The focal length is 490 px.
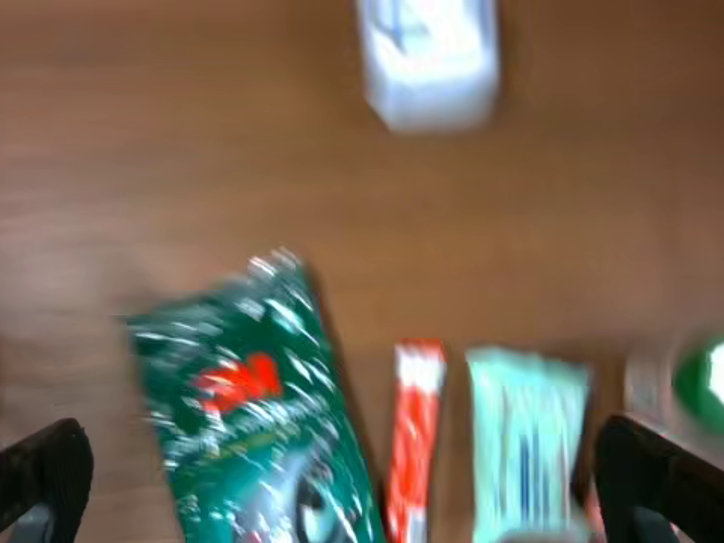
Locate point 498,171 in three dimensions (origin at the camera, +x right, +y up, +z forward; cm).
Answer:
(11.7, 8.6, 42.4)

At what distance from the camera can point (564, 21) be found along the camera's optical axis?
46.6cm

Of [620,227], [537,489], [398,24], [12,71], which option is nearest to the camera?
[537,489]

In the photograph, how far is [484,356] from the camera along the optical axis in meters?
0.379

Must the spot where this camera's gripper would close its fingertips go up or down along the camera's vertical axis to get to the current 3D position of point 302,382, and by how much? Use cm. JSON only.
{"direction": "down", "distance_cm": 4.8}

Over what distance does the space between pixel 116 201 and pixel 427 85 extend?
276 millimetres

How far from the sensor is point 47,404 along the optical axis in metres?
0.365

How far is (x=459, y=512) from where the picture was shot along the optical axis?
1.150 feet

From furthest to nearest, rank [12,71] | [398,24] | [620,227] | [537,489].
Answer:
[12,71]
[620,227]
[398,24]
[537,489]

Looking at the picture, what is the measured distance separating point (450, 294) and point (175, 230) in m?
0.233

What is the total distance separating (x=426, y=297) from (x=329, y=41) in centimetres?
25.9

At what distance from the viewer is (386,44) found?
0.377m

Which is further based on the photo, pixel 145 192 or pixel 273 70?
pixel 273 70

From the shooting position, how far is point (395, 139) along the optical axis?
1.413ft

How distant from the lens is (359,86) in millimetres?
445

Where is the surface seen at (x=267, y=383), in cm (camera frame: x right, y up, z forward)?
(-6.9, -8.3, 35.8)

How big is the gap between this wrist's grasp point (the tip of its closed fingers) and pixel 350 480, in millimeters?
272

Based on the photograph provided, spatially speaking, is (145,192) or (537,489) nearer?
(537,489)

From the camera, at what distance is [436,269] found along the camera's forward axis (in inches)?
15.71

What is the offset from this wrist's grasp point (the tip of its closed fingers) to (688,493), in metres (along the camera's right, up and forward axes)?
(0.051, 0.002, -0.023)

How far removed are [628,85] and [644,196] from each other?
0.361ft

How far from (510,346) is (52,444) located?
34.7 centimetres

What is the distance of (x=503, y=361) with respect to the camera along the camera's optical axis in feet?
1.236

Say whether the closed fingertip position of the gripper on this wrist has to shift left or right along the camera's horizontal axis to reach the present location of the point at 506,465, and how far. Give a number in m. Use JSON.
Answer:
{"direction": "right", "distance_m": 0.103}

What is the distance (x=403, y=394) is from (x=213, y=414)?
0.140 metres

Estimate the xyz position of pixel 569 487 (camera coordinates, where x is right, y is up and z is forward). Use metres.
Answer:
(0.142, -0.149, 0.338)
